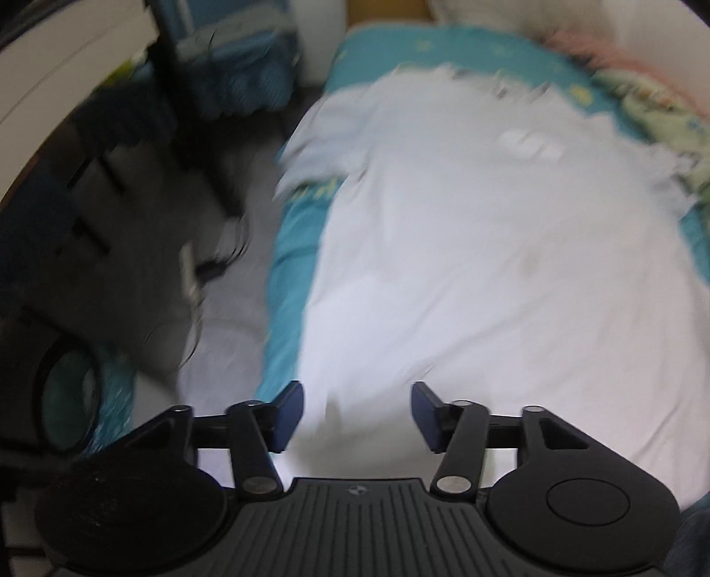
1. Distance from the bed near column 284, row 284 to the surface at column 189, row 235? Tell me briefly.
Around 66.4cm.
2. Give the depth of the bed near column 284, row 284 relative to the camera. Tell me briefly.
36.4cm, roughly.
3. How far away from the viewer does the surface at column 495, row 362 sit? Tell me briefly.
Roughly 26.4cm.
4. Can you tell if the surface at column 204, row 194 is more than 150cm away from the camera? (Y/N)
N
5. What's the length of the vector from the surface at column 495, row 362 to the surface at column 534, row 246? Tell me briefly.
approx 14.0cm
